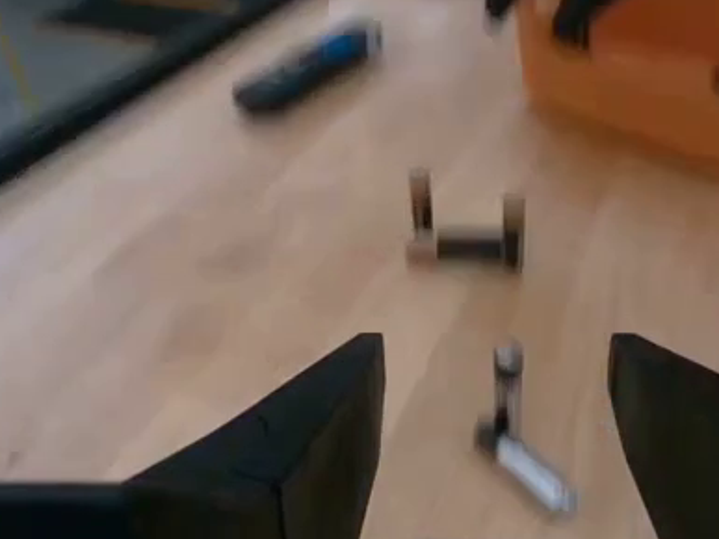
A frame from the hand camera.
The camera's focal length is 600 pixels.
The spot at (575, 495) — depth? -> ~21.0cm.
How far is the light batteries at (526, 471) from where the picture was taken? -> ~21.3cm.
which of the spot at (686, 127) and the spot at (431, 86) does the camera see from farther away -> The spot at (431, 86).
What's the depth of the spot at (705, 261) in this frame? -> ~28.3cm.
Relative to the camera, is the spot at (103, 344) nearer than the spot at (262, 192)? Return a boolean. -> True
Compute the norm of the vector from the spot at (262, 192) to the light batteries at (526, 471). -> ~23.6cm.
